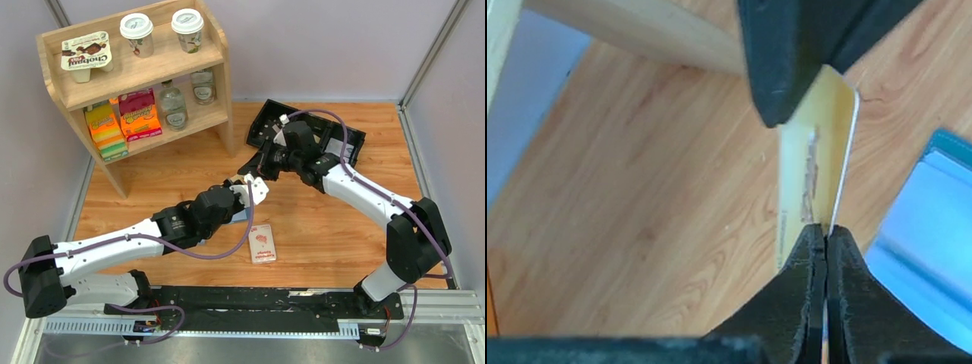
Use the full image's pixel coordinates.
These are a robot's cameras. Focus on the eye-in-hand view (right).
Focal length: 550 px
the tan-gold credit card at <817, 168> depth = 154 millimeters
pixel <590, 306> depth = 552 millimeters
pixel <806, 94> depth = 155 millimeters
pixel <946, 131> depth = 323 millimeters
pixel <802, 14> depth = 119 millimeters
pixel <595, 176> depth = 584 millimeters
